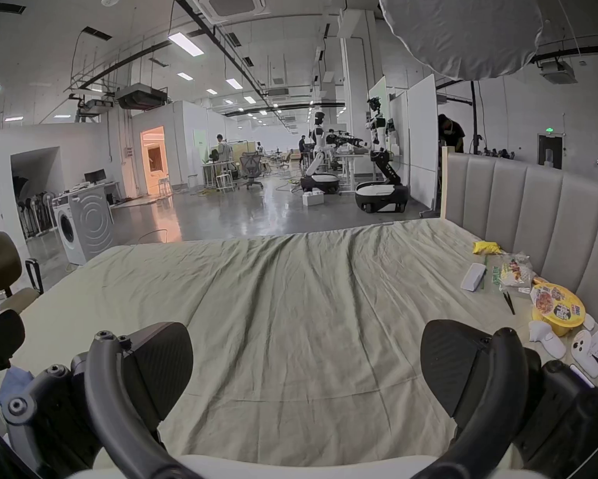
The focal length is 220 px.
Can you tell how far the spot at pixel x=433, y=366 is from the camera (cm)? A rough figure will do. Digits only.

8

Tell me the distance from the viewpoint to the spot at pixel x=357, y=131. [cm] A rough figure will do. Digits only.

515

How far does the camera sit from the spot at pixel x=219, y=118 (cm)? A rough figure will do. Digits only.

653

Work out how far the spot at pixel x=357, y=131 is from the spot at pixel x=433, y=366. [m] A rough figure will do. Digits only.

6.00

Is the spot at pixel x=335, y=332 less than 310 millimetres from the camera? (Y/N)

N

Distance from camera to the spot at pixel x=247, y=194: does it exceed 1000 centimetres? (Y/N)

N

